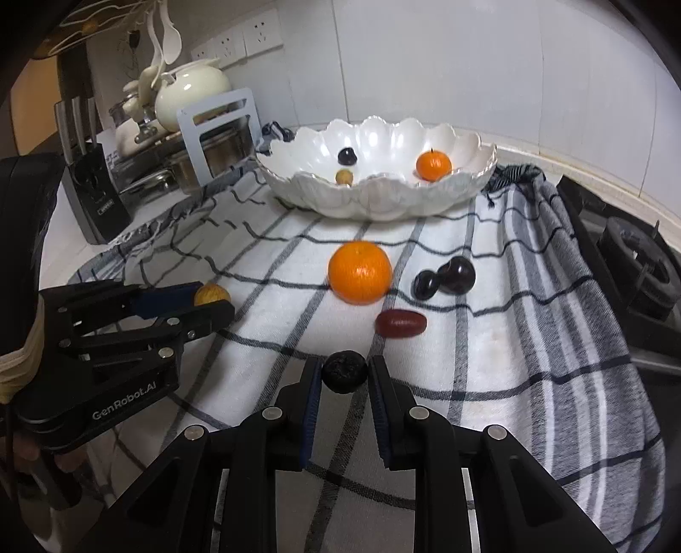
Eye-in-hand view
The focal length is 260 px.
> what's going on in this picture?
black robotic grippers are picking up small round fruit-like items on a cloth-covered kitchen counter, with an orange fruit and a white scalloped bowl nearby.
> I'd like the distance from the camera to the point at x=510, y=420. Answer in millimetres.
around 112 mm
> which of the point at x=460, y=367 and the point at x=372, y=168 does the camera see from farther away
the point at x=372, y=168
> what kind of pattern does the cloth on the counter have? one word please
checked
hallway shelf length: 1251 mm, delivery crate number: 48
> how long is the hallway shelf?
the hallway shelf is 1251 mm long.
> Can you tell how far the point at pixel x=344, y=371 is from the camera? Answer in millimetres.
around 114 mm
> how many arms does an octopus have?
an octopus has eight arms.
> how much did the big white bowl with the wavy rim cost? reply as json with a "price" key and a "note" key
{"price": null, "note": "can't tell the price from the photo"}
> what is distance of the point at x=361, y=335 to the camera
Answer in millimetres.
around 169 mm
